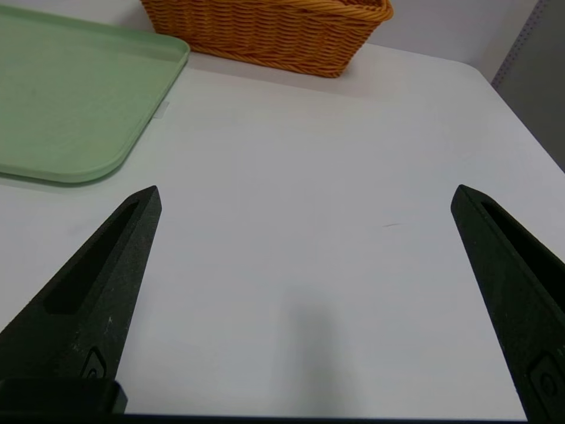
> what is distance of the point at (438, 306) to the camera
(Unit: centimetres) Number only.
22.9
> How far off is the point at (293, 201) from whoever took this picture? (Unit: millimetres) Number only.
276
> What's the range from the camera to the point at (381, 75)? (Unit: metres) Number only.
0.488
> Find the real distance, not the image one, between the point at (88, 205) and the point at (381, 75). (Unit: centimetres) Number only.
39.1
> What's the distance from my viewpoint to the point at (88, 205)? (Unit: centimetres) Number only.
23.8
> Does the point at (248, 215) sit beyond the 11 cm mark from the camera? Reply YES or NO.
YES.
